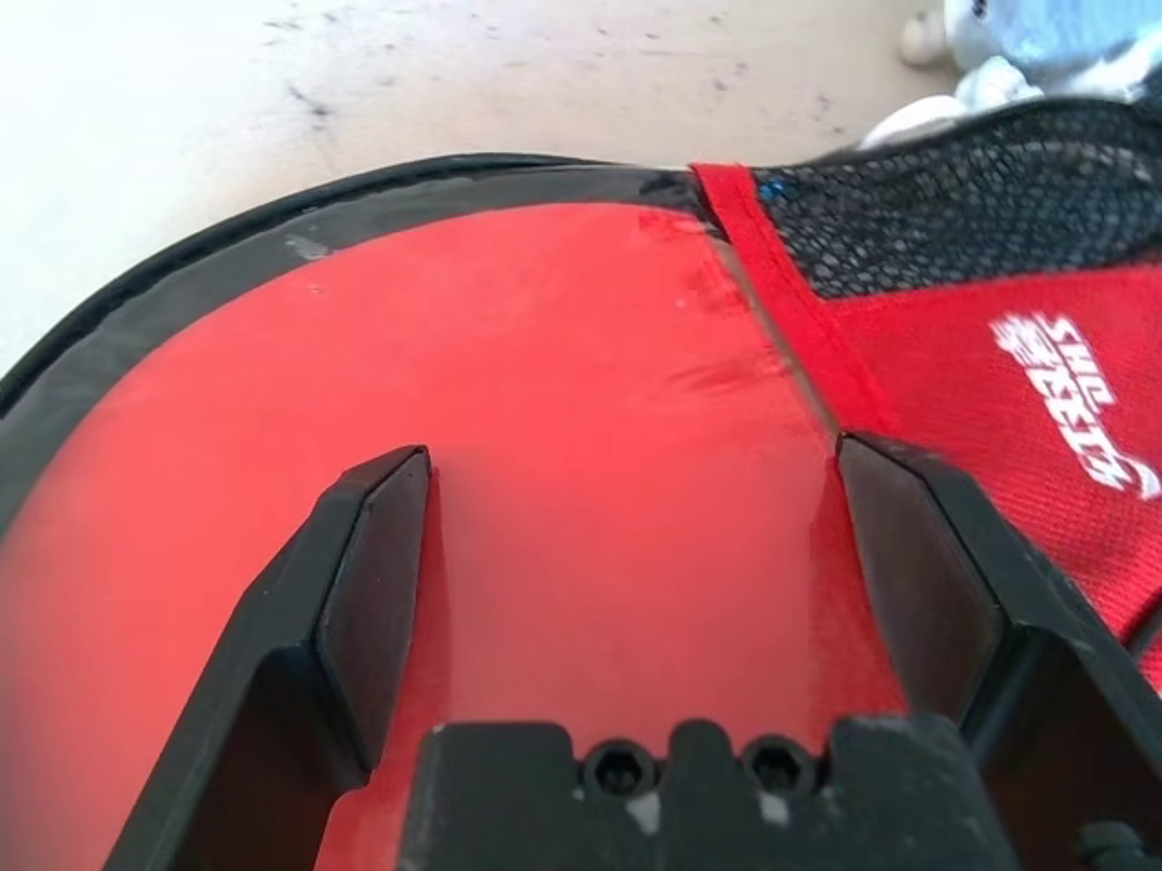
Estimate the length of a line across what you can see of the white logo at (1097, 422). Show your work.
True span ~ 4.0 cm
Endpoints: (1023, 315), (1149, 497)
Span in pixels = sqrt((1149 - 1023)**2 + (497 - 315)**2) = 221 px
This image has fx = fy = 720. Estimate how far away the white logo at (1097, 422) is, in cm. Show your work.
Depth = focal length * true span / span in pixels = 720 * 4.0 / 221 = 13.0 cm
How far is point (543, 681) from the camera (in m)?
0.112
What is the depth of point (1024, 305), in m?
0.138
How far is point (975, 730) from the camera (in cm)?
7.9
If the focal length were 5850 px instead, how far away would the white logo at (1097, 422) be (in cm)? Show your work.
Depth = focal length * true span / span in pixels = 5850 * 4.0 / 221 = 105.9 cm
